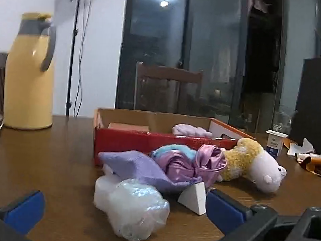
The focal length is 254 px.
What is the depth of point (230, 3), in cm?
212.0
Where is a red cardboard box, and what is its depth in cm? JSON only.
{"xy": [127, 140], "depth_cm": 44.6}
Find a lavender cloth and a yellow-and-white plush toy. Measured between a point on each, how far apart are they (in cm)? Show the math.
Lavender cloth: pixel (140, 171), depth ≈ 31.5 cm
Yellow-and-white plush toy: pixel (256, 163), depth ≈ 39.9 cm
Offset in the image plane ≈ 20.9 cm
Depth offset = 39.9 - 31.5 = 8.4 cm
Total distance = sqrt(offset in the image plane^2 + depth offset^2) = sqrt(20.9^2 + 8.4^2) = 22.5 cm
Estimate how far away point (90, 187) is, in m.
0.370
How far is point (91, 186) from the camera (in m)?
0.373
